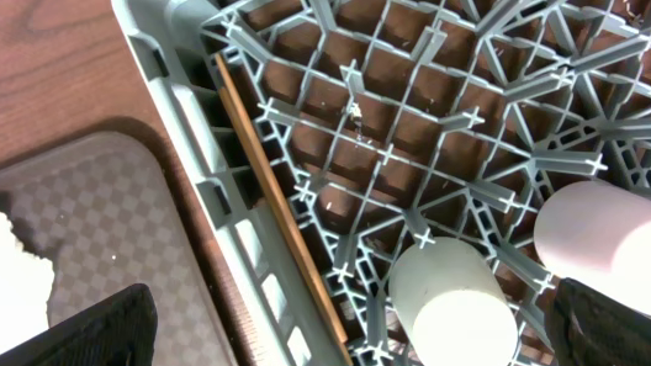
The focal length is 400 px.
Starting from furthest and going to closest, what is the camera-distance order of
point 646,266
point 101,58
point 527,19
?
1. point 101,58
2. point 527,19
3. point 646,266

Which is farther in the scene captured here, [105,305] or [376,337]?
[376,337]

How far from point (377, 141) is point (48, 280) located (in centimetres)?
30.6

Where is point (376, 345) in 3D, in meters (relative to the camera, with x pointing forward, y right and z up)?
(0.289, 0.037, -0.117)

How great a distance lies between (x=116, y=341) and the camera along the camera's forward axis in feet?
0.272

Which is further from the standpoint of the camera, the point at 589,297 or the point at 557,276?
the point at 557,276

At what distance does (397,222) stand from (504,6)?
17.5 cm

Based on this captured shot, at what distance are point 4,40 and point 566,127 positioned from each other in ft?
1.549

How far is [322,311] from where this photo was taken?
319 mm

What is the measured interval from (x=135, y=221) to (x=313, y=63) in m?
0.202

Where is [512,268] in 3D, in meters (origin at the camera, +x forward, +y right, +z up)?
(0.291, 0.139, -0.063)

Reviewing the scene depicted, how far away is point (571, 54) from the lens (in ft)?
0.929

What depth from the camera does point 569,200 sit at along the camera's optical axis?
272mm

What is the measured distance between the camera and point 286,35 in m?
0.320

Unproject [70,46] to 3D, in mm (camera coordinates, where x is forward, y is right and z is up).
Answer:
(347, -217, 117)

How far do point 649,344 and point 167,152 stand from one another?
1.123ft

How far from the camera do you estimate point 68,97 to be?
351 mm

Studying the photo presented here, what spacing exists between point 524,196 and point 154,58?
0.907 ft

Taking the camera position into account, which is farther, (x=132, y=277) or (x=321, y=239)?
(x=132, y=277)

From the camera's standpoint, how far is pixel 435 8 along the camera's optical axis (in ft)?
0.947

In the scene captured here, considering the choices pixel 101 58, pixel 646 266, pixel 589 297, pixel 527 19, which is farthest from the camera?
pixel 101 58

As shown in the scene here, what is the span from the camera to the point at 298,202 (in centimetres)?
32.2

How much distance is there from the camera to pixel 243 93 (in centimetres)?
32.2
